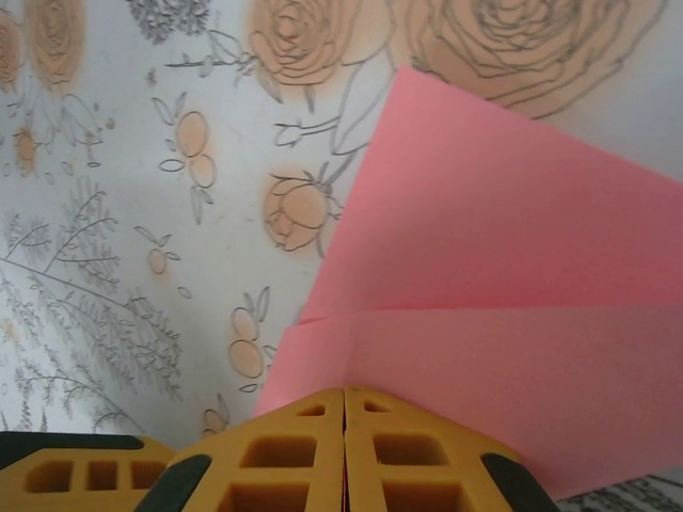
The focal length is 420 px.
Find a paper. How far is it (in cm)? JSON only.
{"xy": [477, 208], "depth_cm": 6.9}
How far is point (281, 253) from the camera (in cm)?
10.0
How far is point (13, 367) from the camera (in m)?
0.22
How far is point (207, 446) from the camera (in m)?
0.07
